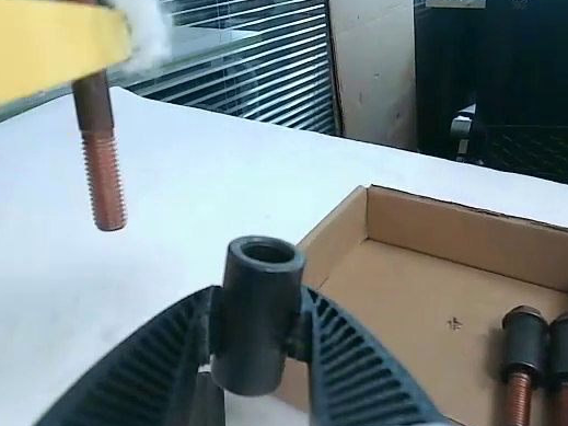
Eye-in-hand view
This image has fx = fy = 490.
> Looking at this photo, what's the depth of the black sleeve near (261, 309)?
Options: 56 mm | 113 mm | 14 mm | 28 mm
113 mm
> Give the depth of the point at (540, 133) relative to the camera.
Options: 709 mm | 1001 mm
709 mm
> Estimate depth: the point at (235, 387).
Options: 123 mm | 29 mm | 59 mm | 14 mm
123 mm
